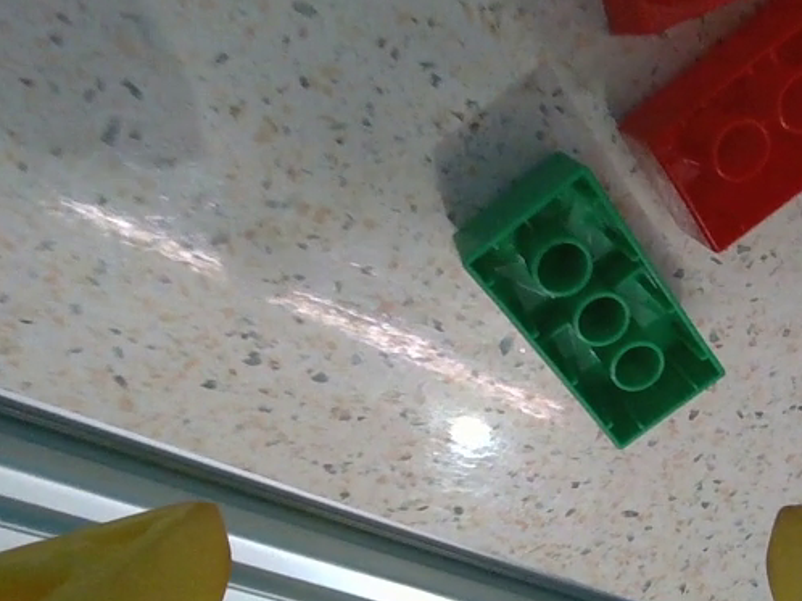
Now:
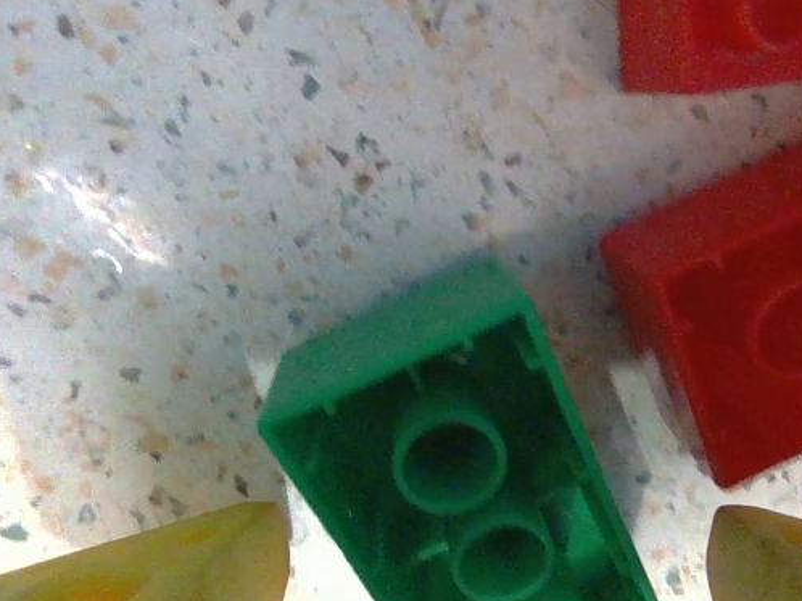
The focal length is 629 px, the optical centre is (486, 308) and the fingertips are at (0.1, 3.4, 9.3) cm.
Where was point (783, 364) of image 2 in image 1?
[736, 174]
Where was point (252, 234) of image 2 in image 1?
[418, 172]
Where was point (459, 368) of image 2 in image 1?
[553, 219]
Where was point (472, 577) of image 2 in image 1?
[587, 332]
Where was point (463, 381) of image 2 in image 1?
[556, 222]
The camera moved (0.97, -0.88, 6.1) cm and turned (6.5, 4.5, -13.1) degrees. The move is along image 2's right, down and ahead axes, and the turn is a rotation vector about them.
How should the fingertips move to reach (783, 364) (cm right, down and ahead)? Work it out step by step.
In image 1: (736, 174)
Lens distortion: small
Without the rotation = (736, 174) rotated by (-6.5, -4.5, 13.1) degrees = (693, 301)
Parallax in x = 693 − 783 = -90 px
Pixels from centre = 693 − 486 = 207 px
Depth = (focal length × move right − pixels from centre × move ahead) / parallax = (629 × 0.97 − 207 × 6.1) / (-90) = (610.13 − 1262.7) / (-90) = -652.57 / (-90) = 7.3 cm
Right of the camera = (x − centre x) × depth / focal length = (783 − 486) × 7.3 / 629 = 3.4 cm
Down from the camera = (y − centre y) × depth / focal length = (364 − 308) × 7.3 / 629 = 0.6 cm
Offset = (right, down, depth) − fingertips = (3.4, 0.6, 7.3) − (0.1, 3.4, 9.3) = (3.3, -2.8, -2.0) cm
Would closing now pinch that exact spot? no
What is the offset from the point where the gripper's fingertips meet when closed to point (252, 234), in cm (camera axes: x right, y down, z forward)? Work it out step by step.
In image 1: (418, 172)
Lens distortion: small
Without the rotation = (418, 172) rotated by (-6.5, -4.5, 13.1) degrees = (394, 226)
Parallax in x = 394 − 252 = 142 px
Pixels from centre = 394 − 486 = -92 px
Depth = (focal length × move right − pixels from centre × move ahead) / parallax = (629 × 0.97 − (-92) × 6.1) / 142 = (610.13 − (-561.2)) / 142 = 1171.33 / 142 = 8.2 cm
Right of the camera = (x − centre x) × depth / focal length = (252 − 486) × 8.2 / 629 = -3.1 cm
Down from the camera = (y − centre y) × depth / focal length = (234 − 308) × 8.2 / 629 = -1.0 cm
Offset = (right, down, depth) − fingertips = (-3.1, -1.0, 8.2) − (0.1, 3.4, 9.3) = (-3.2, -4.4, -1.1) cm
Would closing now pinch that exact spot? no
